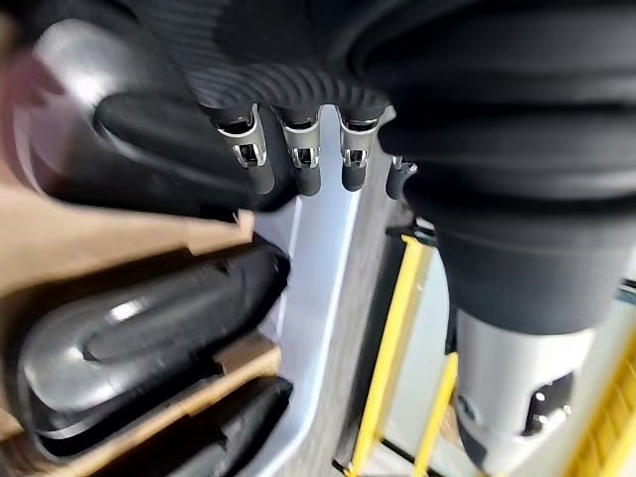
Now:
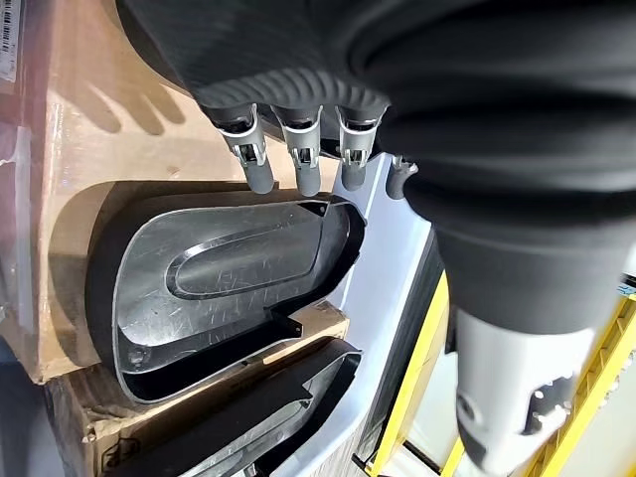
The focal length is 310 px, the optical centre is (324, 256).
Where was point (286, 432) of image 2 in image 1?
[225, 465]
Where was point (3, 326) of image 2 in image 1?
out of view
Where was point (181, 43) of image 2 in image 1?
on the gripper
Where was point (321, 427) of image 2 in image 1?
[258, 453]
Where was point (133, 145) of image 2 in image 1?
[32, 248]
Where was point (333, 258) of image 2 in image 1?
[260, 296]
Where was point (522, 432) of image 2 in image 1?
on the gripper
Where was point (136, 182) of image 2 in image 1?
[39, 277]
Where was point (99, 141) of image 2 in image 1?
out of view
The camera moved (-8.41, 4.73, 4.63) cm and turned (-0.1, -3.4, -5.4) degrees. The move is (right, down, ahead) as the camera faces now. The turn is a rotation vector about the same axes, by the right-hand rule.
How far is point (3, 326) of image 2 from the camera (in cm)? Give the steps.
Same point in image 1: out of view, so can't triangulate
Depth ≈ 22.1 cm
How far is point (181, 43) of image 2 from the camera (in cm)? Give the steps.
Same point in image 1: it moves with the camera, so can't triangulate
Depth ≈ 7.4 cm
